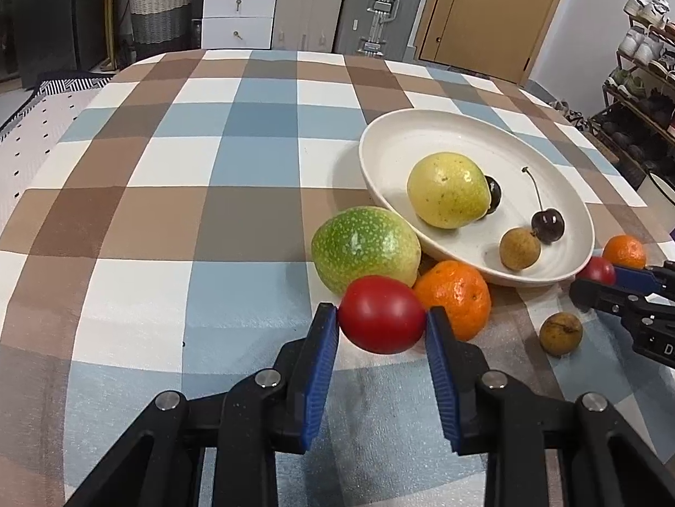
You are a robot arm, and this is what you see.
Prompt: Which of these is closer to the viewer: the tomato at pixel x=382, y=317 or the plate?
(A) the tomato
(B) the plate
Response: (A)

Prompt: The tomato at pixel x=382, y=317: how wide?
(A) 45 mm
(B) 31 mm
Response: (B)

